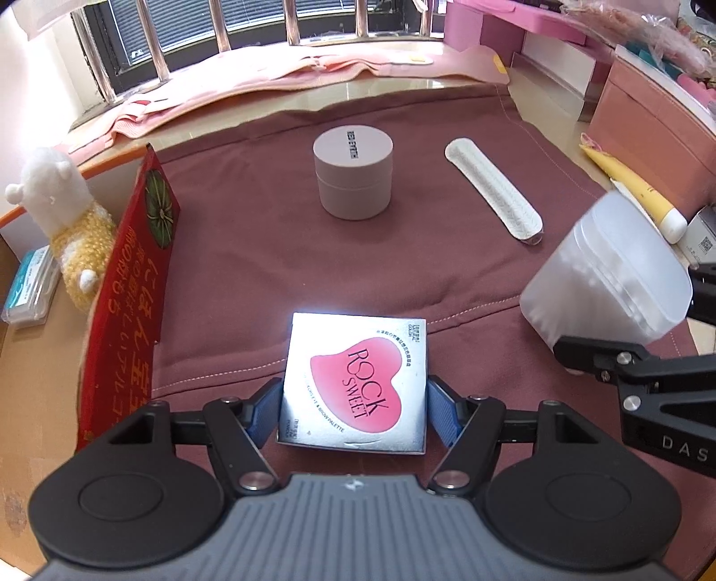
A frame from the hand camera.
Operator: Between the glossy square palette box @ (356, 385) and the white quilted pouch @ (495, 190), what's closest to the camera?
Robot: The glossy square palette box, I think.
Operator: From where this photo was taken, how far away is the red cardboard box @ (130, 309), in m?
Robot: 0.158m from the camera.
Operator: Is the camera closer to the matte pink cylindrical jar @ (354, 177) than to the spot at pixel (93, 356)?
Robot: No.
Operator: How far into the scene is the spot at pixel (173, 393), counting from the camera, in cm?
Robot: Depth: 17.2cm.
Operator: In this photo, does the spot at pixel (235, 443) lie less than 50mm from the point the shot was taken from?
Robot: No.
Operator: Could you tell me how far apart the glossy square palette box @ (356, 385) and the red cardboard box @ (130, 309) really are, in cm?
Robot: Somewhere around 13.1cm.
